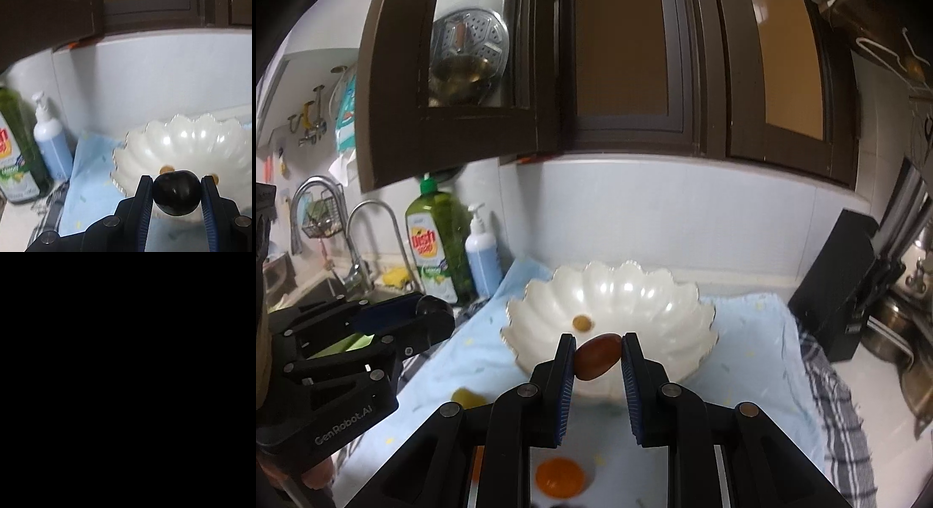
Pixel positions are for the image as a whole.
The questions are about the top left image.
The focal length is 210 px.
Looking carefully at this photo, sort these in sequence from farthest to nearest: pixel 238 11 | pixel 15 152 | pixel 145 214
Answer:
1. pixel 238 11
2. pixel 15 152
3. pixel 145 214

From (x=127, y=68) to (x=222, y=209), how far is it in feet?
1.196

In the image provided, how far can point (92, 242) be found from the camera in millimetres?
65

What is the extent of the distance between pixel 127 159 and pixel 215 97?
0.254 m

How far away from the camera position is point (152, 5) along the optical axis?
0.489m

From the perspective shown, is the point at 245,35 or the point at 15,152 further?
the point at 245,35

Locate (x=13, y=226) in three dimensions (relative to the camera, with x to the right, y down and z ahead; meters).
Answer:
(-0.227, 0.183, 0.334)

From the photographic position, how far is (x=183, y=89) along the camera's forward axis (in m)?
0.444

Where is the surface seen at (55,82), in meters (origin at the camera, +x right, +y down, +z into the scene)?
(-0.144, -0.084, 0.404)

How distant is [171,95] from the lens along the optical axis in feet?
1.468

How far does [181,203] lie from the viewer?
0.104m

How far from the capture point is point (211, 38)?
1.299 feet

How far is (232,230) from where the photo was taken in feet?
0.212

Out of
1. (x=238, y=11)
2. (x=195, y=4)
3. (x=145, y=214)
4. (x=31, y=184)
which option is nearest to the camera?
(x=145, y=214)

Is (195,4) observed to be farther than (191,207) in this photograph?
Yes

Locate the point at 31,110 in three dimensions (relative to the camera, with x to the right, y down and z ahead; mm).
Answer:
(-199, -31, 410)

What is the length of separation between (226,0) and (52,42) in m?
0.441

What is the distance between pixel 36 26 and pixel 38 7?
2.0 centimetres

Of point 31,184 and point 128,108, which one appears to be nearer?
point 31,184

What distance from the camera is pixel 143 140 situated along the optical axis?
0.426 m

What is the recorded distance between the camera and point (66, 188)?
1.313 feet

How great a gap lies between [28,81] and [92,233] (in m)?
0.396

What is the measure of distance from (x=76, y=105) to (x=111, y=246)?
0.385 m
